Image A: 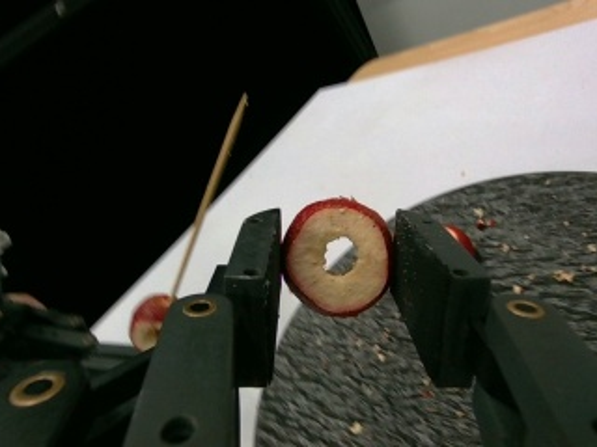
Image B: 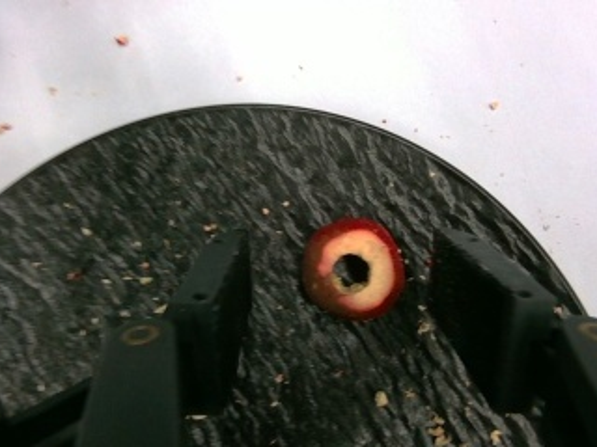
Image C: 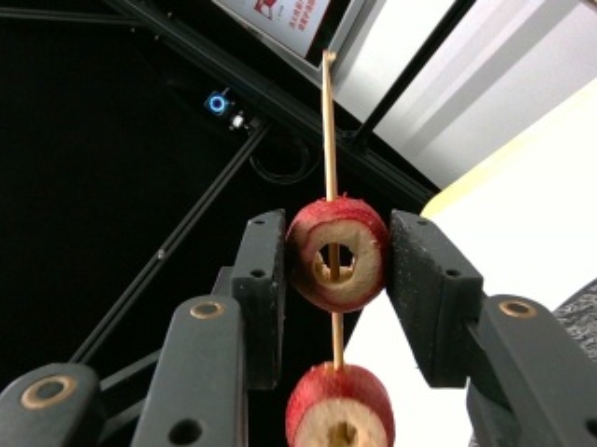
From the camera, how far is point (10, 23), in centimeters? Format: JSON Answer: {"estimate_cm": 133}
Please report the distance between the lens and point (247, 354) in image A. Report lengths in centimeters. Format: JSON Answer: {"estimate_cm": 8}
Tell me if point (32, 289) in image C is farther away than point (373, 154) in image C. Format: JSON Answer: {"estimate": false}
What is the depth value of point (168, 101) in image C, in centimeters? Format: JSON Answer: {"estimate_cm": 149}
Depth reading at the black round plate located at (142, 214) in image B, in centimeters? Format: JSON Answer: {"estimate_cm": 13}
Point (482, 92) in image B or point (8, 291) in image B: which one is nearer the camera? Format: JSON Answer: {"estimate": "point (8, 291) in image B"}
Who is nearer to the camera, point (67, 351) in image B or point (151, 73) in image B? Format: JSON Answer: {"estimate": "point (67, 351) in image B"}
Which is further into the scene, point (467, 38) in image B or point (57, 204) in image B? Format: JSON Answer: {"estimate": "point (467, 38) in image B"}
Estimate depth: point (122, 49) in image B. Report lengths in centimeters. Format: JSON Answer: {"estimate_cm": 16}
